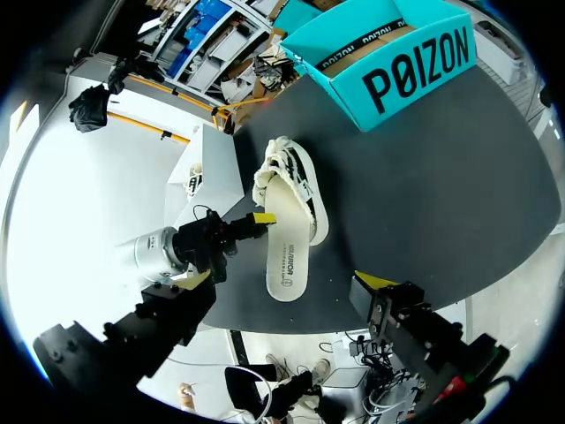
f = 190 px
Need depth of the shoe at pixel (280, 164) from the camera. I need it in centimeters.
34.3 cm
Now find how far the point at (159, 139) is from the teal shoebox at pixel (415, 76). I need it in centimeters.
216.5 cm
which one is more distant the point at (159, 139) or the teal shoebox at pixel (415, 76)
the point at (159, 139)
Is the point at (179, 117) or is the point at (404, 147) the farther one from the camera?
the point at (179, 117)
